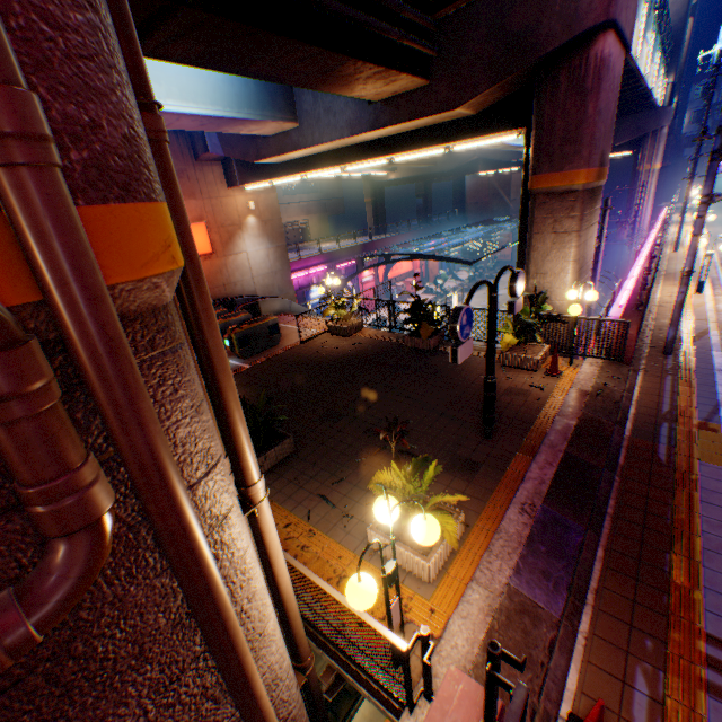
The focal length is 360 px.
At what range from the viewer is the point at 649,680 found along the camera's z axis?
386 cm

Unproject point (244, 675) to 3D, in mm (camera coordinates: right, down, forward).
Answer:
(-720, 1938, 2227)

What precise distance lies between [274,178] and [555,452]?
1665 centimetres

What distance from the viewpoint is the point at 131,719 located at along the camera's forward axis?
6.75ft

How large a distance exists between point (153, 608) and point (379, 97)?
13281 millimetres

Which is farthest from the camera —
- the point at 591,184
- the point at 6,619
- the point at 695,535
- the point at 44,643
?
the point at 591,184

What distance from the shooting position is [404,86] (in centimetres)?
1028

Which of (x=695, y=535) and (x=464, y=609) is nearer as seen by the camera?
(x=464, y=609)

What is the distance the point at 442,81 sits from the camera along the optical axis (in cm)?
994

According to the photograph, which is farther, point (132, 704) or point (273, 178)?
point (273, 178)

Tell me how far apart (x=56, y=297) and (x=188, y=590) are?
155 centimetres

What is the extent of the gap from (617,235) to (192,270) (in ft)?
124

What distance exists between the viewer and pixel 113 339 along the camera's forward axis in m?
1.37

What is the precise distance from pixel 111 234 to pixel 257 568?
2479 mm

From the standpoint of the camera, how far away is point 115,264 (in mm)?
1579

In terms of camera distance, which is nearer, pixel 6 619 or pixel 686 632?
pixel 6 619

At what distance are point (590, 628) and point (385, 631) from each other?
111 inches

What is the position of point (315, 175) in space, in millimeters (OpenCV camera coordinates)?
(-2094, -8506, 16547)

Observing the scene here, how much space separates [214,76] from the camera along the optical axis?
35.6ft

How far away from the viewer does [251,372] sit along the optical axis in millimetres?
12062

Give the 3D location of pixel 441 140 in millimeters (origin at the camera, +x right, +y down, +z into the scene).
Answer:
(2660, -7274, 11906)

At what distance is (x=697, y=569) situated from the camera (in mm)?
4848

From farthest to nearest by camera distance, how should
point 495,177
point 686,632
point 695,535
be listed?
point 495,177 > point 695,535 > point 686,632
